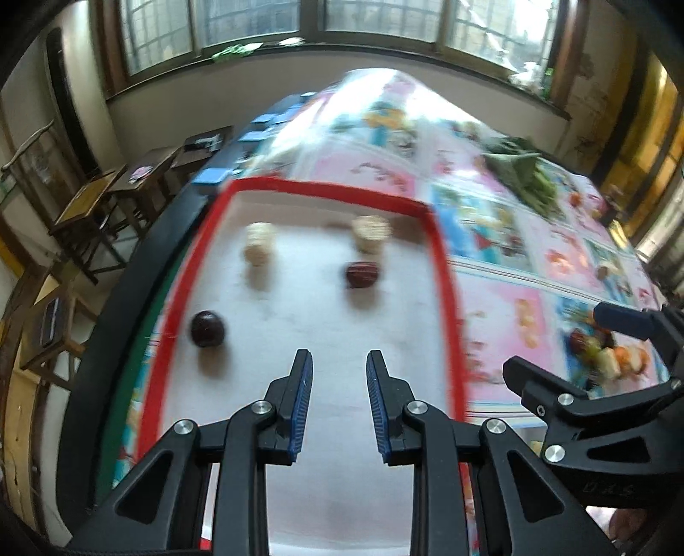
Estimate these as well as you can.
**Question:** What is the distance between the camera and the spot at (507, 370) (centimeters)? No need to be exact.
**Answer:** 11 centimeters

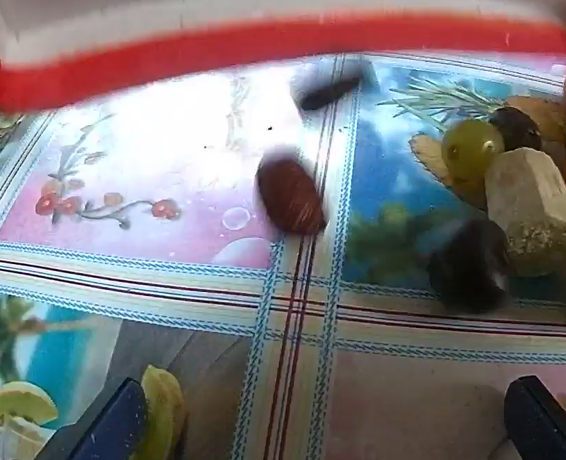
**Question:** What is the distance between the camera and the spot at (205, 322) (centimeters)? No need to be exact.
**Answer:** 13 centimeters

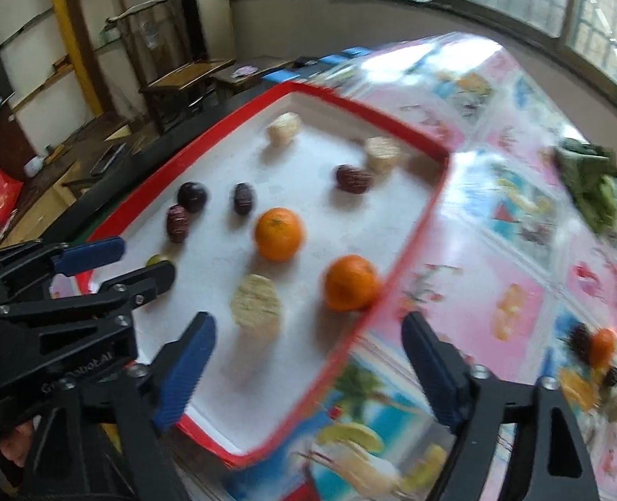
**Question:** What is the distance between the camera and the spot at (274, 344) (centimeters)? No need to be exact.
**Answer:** 16 centimeters

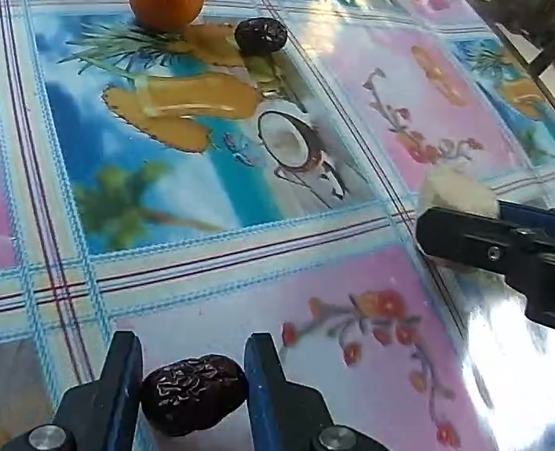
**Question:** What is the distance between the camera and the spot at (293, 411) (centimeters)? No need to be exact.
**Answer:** 9 centimeters

